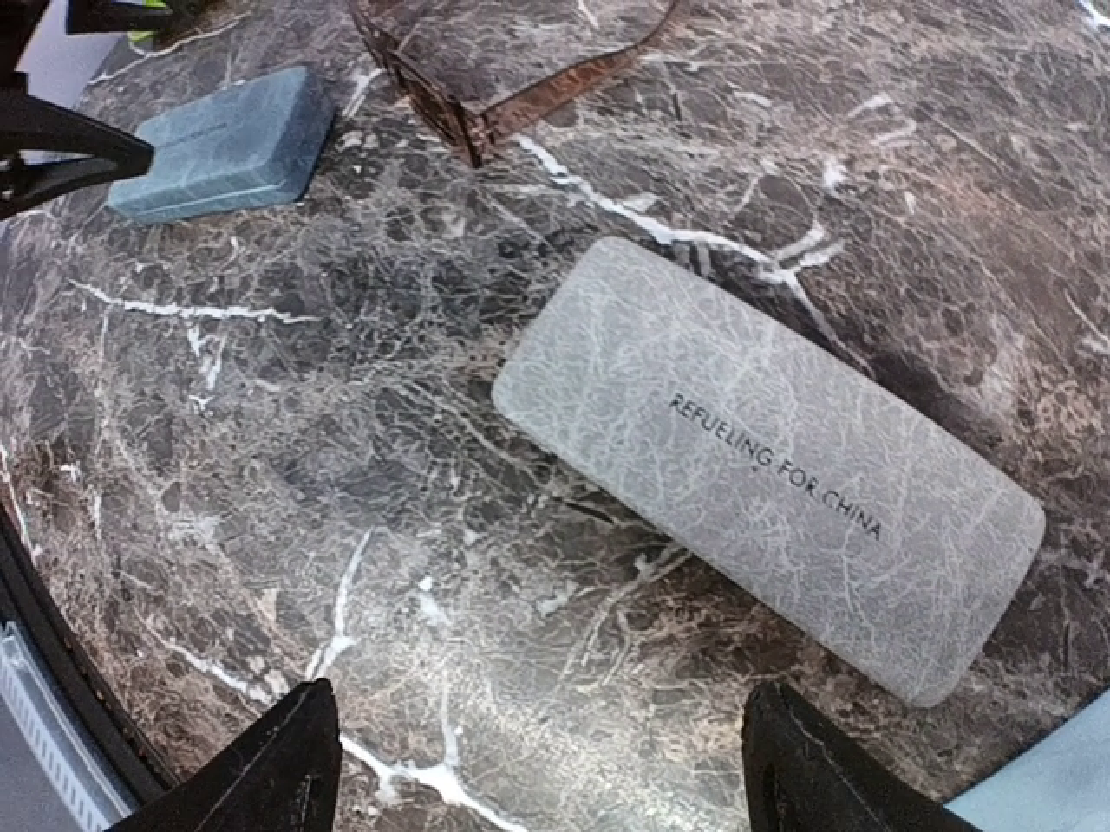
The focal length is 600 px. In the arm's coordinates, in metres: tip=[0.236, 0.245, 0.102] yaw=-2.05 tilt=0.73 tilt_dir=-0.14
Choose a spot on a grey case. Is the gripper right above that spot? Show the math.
Grey case: pixel (861, 520)
Spot straight below the gripper: (626, 642)
Error right in the image: about 0.068 m
Error up in the image: about 0.033 m
Image right, in the arm's axes = (cos(yaw), sin(yaw)) = (cos(-2.05), sin(-2.05)) = (-0.461, -0.887)
Image up, in the arm's axes = (-sin(yaw), cos(yaw)) = (0.887, -0.461)
Move = error right * image right + error up * image up = 0.068 * (-0.461, -0.887) + 0.033 * (0.887, -0.461) = (-0.002, -0.076) m
Target = tip + move = (0.236, 0.245) + (-0.002, -0.076) = (0.234, 0.169) m
Distance to move = sqrt((-0.002)^2 + (-0.076)^2) = 0.076 m
Lined up (within 0.02 m)? 0.076 >= 0.02, so no
